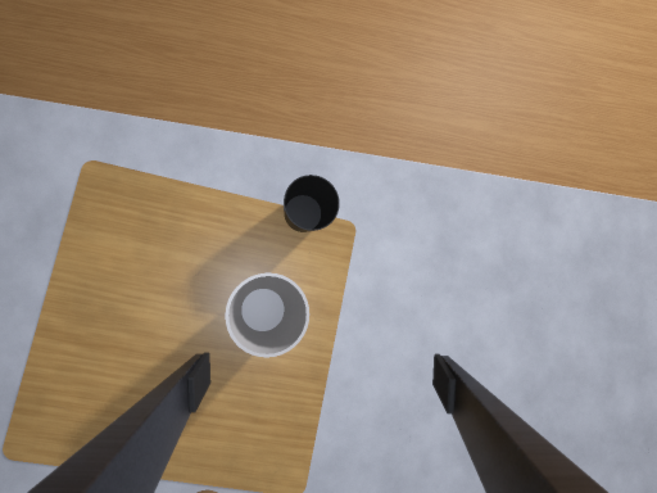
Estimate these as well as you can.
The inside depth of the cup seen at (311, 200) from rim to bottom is 67 mm.
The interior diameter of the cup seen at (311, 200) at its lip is 56 mm.
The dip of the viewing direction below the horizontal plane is 78 degrees.
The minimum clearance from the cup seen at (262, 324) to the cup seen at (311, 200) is 57 mm.
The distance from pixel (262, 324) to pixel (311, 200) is 154 mm.
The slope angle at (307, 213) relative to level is 0 degrees.
